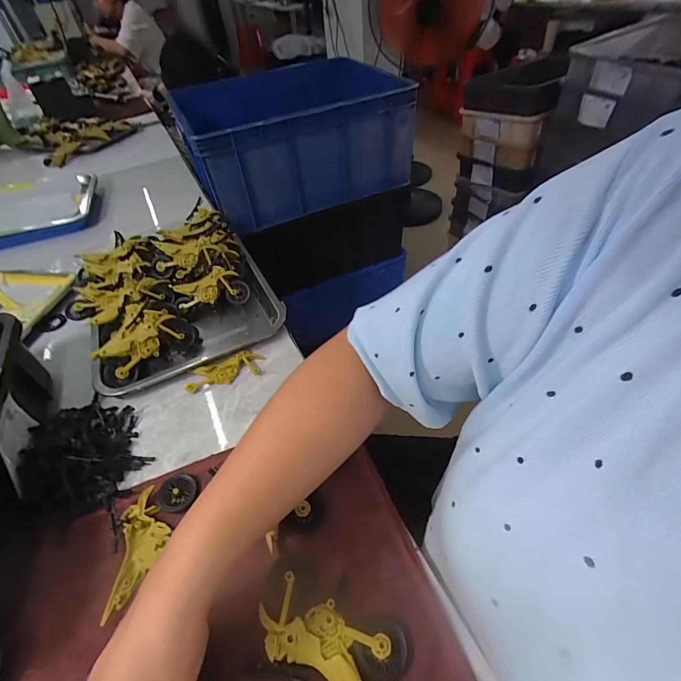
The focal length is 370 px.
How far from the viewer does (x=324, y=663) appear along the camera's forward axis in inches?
10.48

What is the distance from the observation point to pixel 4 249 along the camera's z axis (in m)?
0.743

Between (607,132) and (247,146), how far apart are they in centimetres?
107.6

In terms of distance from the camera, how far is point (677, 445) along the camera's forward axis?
15.6 cm

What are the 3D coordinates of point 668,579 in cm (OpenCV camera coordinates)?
(13.6, 10.0, 15.4)

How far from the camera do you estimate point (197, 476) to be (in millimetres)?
384

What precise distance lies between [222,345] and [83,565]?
0.290m

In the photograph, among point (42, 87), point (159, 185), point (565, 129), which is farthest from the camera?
point (42, 87)

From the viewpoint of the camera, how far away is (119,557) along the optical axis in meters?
0.331

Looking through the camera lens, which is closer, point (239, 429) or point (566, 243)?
point (566, 243)

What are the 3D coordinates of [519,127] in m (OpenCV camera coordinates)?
(0.653, -0.776, 1.354)

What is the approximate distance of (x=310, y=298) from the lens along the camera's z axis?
1.140m

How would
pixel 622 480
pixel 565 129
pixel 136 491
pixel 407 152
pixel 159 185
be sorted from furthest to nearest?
pixel 565 129, pixel 407 152, pixel 159 185, pixel 136 491, pixel 622 480

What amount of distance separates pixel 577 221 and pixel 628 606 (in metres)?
0.180

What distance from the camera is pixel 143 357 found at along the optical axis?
1.590ft

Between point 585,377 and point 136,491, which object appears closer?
point 585,377

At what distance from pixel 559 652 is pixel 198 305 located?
0.544 metres

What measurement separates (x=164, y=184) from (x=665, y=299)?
0.992 meters

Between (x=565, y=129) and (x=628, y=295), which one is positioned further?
(x=565, y=129)

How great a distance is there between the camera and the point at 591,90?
1.089 metres

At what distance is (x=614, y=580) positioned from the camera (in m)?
0.171

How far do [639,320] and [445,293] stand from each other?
0.101 m

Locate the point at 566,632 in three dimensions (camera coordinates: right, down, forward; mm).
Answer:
(114, 147, 187)
